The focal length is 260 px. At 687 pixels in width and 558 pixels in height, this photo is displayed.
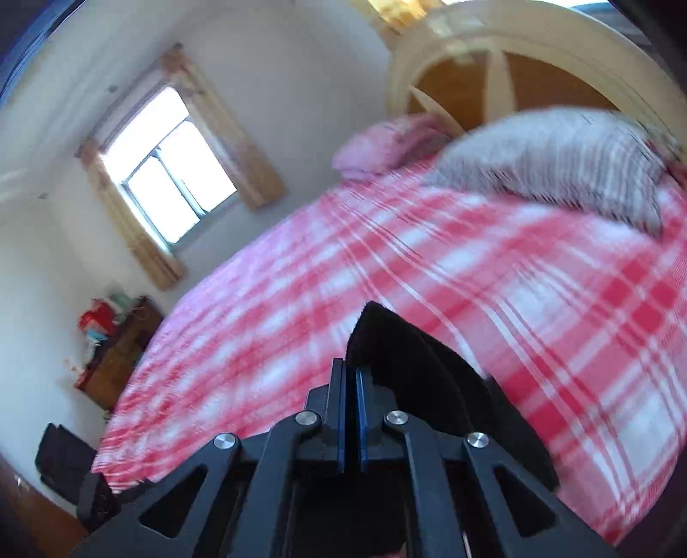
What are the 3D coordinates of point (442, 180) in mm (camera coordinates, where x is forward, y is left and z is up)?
(610, -253, 301)

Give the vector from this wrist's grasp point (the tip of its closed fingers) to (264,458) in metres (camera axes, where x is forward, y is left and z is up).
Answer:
(-0.071, 0.023, -0.007)

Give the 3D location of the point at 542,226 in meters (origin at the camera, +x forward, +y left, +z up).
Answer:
(0.282, -0.274, 0.095)

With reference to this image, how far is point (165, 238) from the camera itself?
86.96 inches

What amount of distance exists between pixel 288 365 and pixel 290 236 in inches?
31.21

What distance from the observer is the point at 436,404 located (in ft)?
0.39

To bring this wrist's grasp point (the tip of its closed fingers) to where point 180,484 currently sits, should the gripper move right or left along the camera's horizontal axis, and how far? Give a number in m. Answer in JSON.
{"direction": "left", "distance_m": 0.044}

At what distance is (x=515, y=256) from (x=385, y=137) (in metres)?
0.92

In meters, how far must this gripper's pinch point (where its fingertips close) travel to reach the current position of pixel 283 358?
0.33

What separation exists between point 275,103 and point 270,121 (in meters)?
0.19

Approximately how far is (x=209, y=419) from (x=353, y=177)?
1.24 metres

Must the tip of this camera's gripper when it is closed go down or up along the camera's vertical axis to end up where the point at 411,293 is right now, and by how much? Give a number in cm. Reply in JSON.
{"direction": "up", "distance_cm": 3.9}

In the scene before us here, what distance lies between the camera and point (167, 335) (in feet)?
3.52

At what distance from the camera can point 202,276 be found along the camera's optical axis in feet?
7.84

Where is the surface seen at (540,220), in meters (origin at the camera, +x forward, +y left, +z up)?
(0.298, -0.285, 0.110)

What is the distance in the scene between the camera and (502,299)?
23.5cm

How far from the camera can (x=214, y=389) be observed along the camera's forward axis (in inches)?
18.69

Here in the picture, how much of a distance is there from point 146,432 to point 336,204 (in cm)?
107.7

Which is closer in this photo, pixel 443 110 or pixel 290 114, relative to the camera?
pixel 443 110

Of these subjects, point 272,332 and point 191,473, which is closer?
point 191,473

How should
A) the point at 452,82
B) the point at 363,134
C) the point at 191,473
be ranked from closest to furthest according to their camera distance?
1. the point at 191,473
2. the point at 452,82
3. the point at 363,134

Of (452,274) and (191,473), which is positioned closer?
(191,473)

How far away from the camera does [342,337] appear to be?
38.0cm

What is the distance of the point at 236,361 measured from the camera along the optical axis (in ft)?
1.69

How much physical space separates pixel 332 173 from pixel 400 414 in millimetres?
2375

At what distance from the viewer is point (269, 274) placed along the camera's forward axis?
82.7cm

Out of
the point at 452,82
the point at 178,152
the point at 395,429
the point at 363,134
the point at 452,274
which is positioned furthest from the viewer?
the point at 178,152
